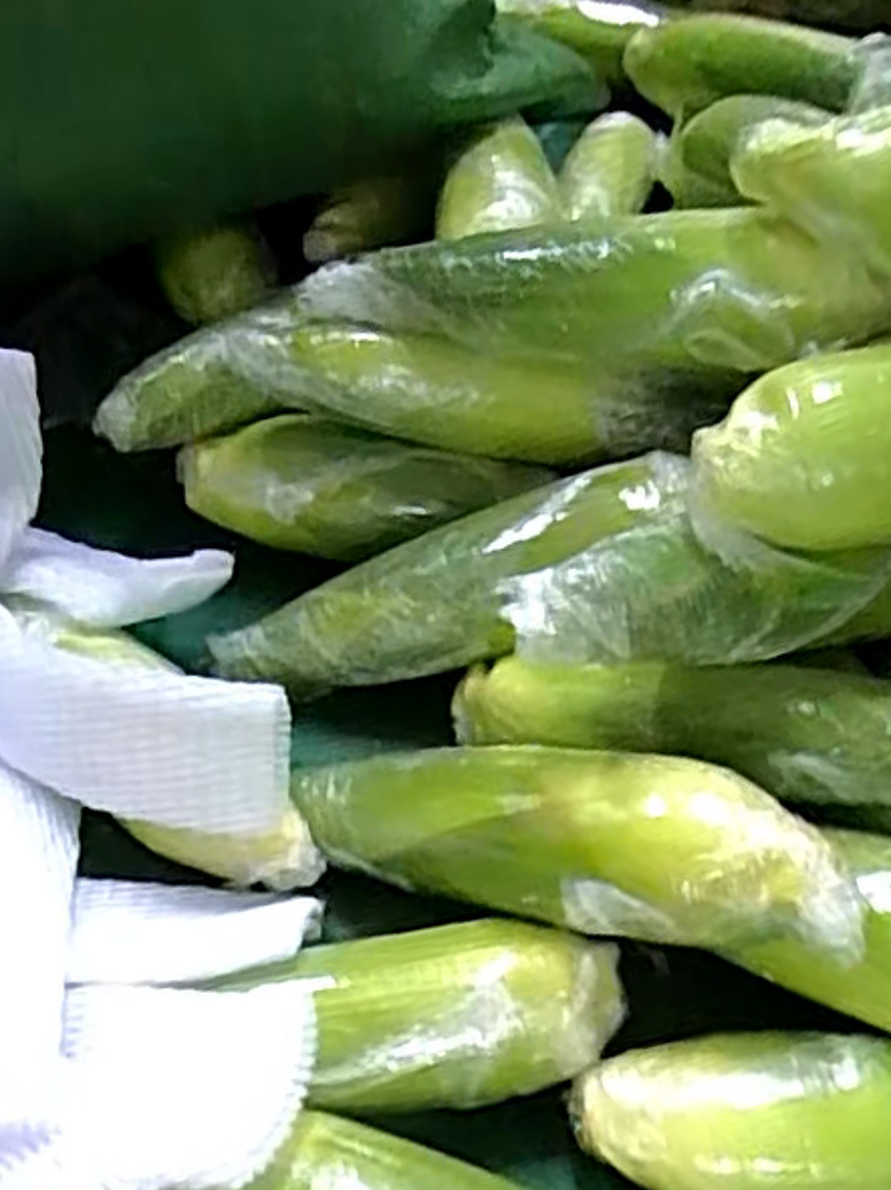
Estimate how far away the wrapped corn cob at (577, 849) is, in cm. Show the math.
Edge pixels: (295, 804), (845, 874)
Actual span ≈ 20.5 cm
Apparent span = sqrt((845 - 295)^2 + (874 - 804)^2) = 554 px
Focal length ≈ 1180 px
Distance from the camera = focal length * actual span / apparent span = 1180 * 20.5 / 554 = 43.7 cm
